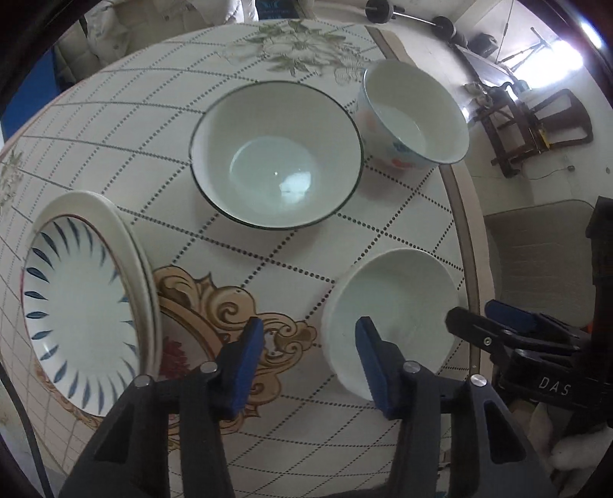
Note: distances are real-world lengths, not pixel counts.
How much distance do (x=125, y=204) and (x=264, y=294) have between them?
0.156 meters

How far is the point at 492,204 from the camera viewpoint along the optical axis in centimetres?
114.4

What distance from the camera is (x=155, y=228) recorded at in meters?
0.169

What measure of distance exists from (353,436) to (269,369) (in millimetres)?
127

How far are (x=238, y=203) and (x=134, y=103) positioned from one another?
0.614 ft

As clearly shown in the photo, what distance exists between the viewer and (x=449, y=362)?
22.1 cm

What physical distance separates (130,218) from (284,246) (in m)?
0.145

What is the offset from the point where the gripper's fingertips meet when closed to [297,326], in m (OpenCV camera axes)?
(-0.009, 0.020, 0.060)

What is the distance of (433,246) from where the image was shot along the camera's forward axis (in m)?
0.217

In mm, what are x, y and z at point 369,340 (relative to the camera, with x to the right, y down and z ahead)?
(27, 34, 95)

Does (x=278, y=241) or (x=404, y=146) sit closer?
(x=404, y=146)

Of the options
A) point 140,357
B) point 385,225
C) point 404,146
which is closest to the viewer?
point 140,357

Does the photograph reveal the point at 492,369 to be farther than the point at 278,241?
Yes

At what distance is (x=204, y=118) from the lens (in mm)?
123

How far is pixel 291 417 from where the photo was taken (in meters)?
0.187

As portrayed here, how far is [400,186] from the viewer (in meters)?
0.211

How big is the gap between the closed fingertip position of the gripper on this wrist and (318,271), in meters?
0.070

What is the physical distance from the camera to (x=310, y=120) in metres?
0.160

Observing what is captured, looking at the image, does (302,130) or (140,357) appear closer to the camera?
(140,357)

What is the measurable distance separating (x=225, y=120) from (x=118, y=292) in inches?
5.98

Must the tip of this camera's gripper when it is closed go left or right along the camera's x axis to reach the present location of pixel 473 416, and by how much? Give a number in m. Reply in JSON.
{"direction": "right", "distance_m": 0.053}

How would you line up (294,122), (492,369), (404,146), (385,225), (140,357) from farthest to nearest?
(492,369), (385,225), (294,122), (404,146), (140,357)

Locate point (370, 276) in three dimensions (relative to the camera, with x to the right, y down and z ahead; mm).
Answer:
(55, 13, 200)

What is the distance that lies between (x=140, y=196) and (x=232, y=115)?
0.359ft

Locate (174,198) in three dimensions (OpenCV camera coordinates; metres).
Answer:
(-0.114, -0.053, 0.173)

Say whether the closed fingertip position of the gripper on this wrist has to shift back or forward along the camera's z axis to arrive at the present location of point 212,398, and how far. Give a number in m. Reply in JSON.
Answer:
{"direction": "back", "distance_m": 0.065}

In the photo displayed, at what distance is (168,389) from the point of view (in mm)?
67
